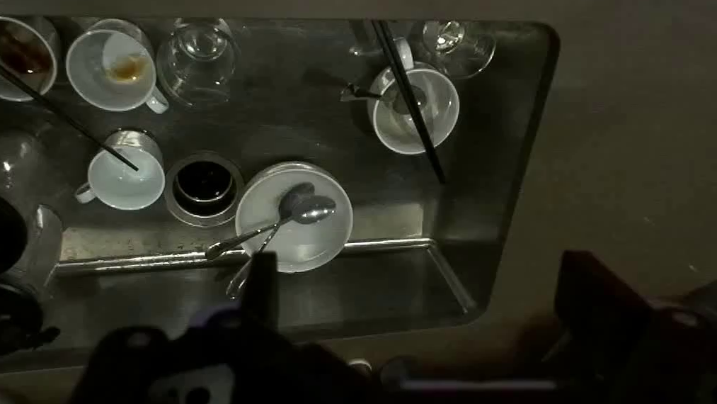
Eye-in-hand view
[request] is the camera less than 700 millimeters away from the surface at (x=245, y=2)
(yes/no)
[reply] Yes
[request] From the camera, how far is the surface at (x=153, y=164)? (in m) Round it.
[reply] It's about 0.68 meters away.
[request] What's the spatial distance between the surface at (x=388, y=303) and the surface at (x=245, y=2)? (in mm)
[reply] 460 millimeters
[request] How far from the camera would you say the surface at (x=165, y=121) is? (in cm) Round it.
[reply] About 67 centimeters from the camera.
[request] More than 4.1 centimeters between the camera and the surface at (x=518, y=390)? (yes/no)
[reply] Yes
